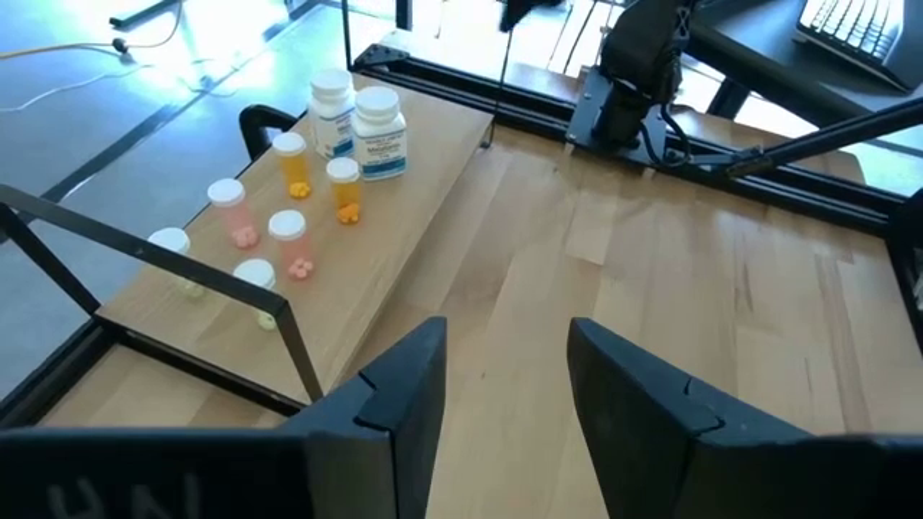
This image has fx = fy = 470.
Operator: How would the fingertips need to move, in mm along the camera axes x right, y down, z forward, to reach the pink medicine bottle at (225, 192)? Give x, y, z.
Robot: (-201, -76, 260)
